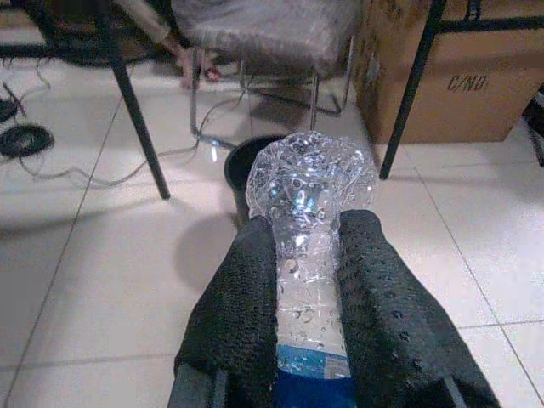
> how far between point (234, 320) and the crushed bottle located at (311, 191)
Approximately 0.055 m.
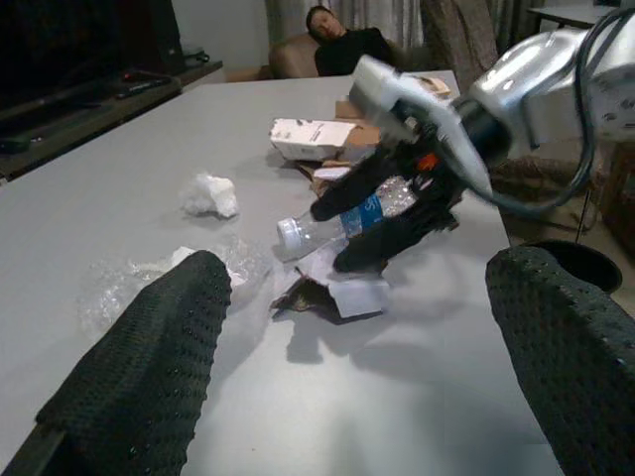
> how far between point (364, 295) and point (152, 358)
Approximately 0.228 m.
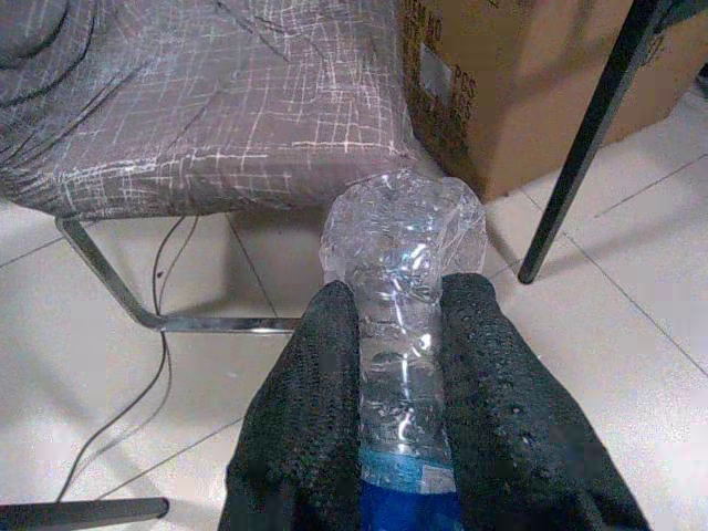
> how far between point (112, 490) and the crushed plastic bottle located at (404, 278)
Approximately 0.767 m.
